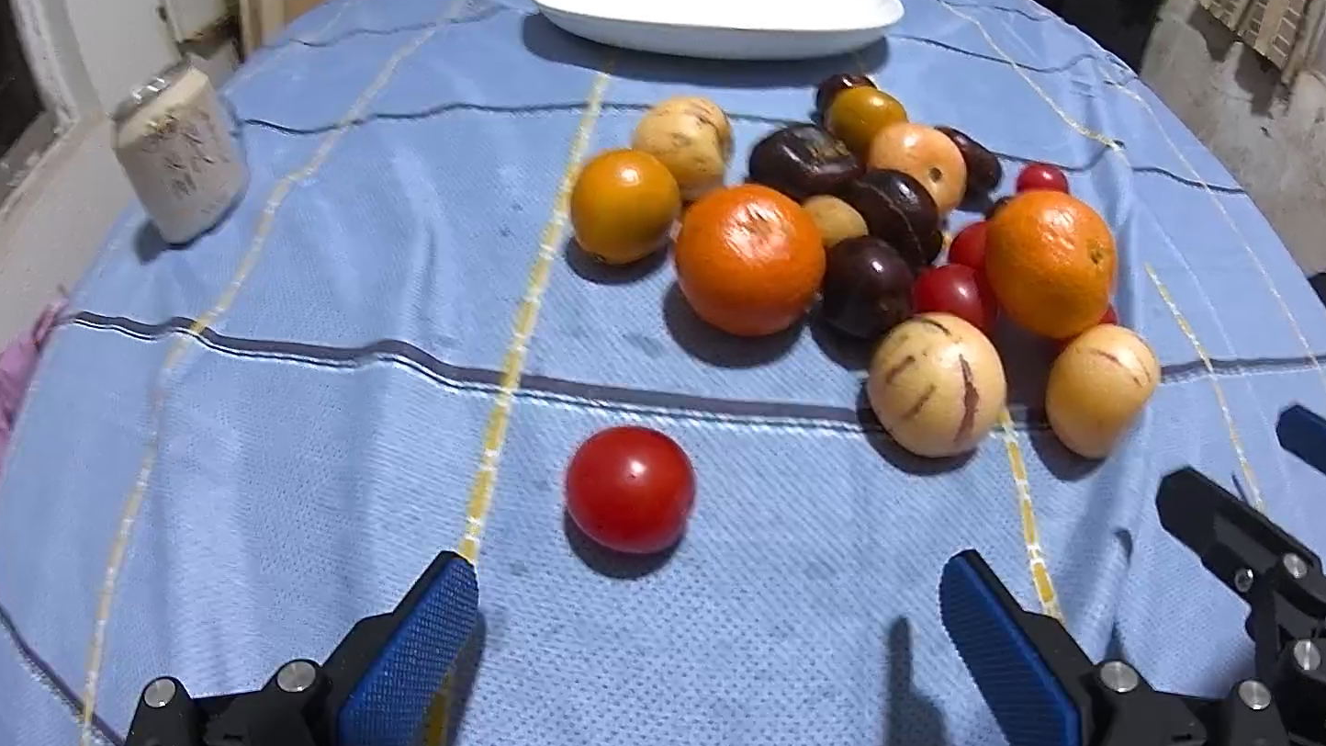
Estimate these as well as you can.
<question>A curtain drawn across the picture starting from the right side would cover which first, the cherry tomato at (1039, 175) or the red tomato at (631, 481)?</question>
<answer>the cherry tomato</answer>
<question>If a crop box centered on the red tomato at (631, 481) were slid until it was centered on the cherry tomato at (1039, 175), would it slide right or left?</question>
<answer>right</answer>
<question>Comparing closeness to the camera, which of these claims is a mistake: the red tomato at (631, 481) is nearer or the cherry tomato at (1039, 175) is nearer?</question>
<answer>the cherry tomato is nearer</answer>
